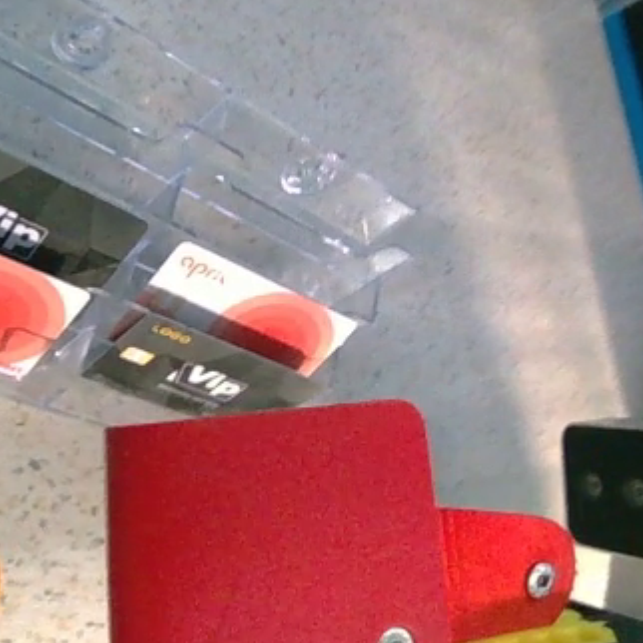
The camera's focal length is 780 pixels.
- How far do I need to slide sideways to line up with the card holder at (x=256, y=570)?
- 1.0 in to the left
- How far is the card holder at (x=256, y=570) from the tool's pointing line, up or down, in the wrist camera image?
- 2.1 in down
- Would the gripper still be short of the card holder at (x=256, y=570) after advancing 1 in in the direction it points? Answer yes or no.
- yes
